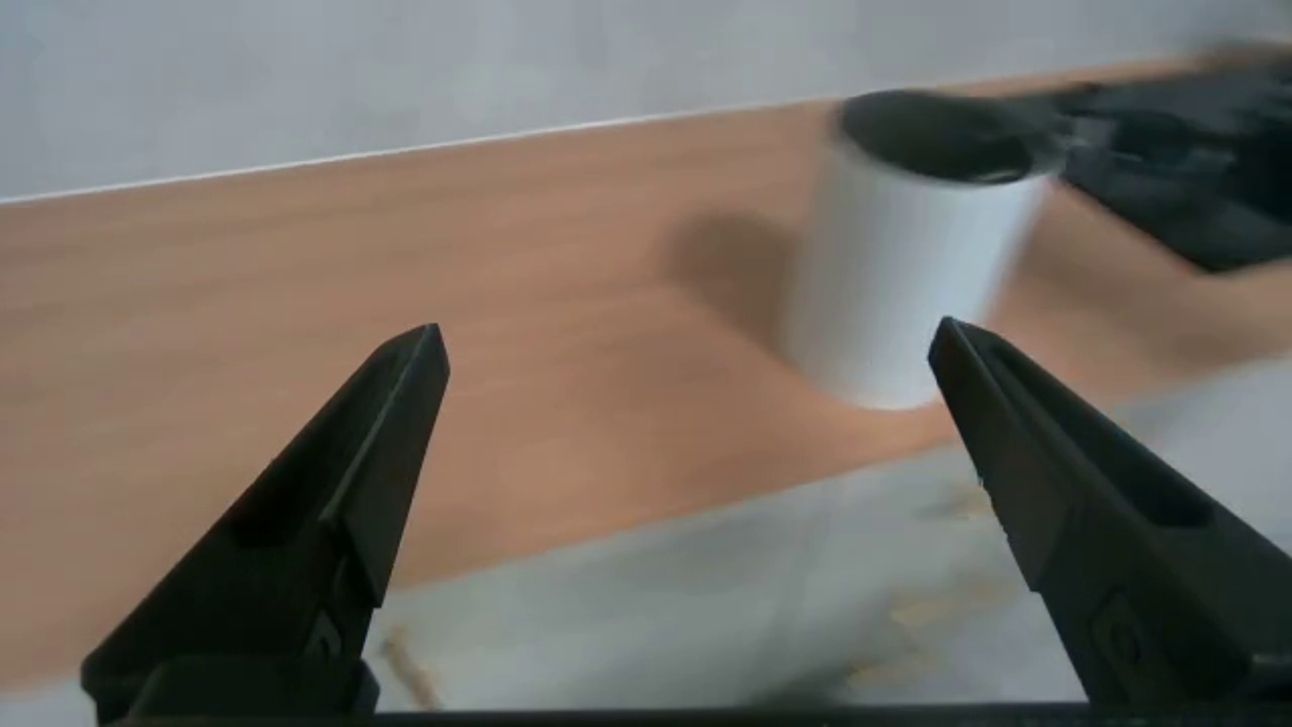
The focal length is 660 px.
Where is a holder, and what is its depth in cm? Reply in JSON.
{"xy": [911, 263], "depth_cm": 42.7}
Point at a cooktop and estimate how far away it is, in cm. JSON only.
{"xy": [1192, 172], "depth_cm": 84.9}
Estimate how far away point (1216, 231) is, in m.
0.751
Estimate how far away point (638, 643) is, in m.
0.670
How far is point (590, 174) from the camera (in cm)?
80.0
